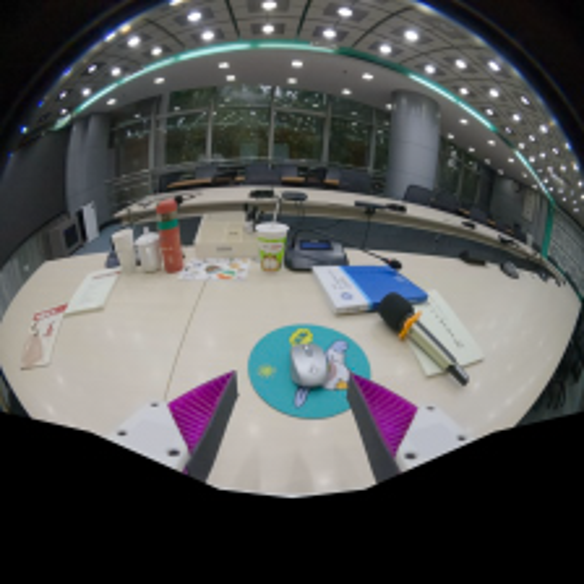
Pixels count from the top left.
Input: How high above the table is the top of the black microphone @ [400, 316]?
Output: About 0.070 meters.
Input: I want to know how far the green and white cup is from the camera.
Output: About 0.600 meters.
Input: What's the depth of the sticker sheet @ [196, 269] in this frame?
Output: About 0.665 meters.
